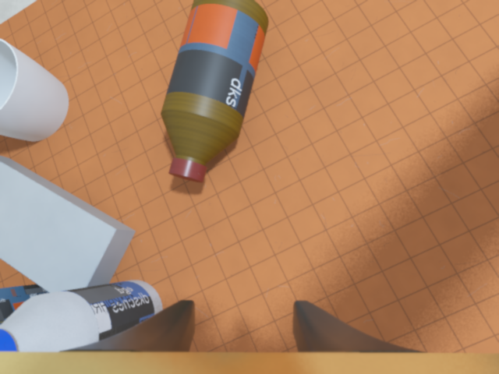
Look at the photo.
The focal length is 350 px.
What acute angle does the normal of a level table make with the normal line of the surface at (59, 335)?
62 degrees

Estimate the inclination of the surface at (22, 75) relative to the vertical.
0 degrees

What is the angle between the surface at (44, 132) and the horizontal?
83 degrees

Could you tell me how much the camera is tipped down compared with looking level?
74 degrees

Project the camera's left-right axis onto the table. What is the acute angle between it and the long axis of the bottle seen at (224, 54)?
75 degrees

